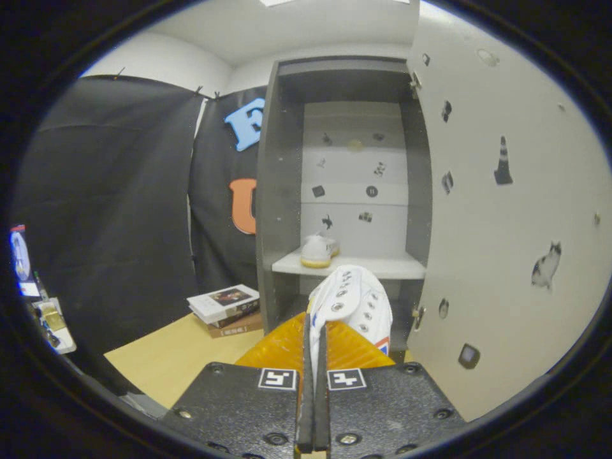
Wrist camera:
### what depth is the white shoe at (354, 303) at
(in inches)
5.6 inches

### what depth is point (444, 279) at
(in inches)
11.2 inches

### what depth is the wooden table at (178, 357) at
(in inches)
15.9 inches

### what depth is point (425, 151) at
(in inches)
16.0 inches

### what depth is point (401, 170) at
(in inches)
23.2 inches

### what depth is point (417, 300) at
(in inches)
16.6 inches

### Give me the range from the camera to point (385, 252). (in inches)
24.2 inches

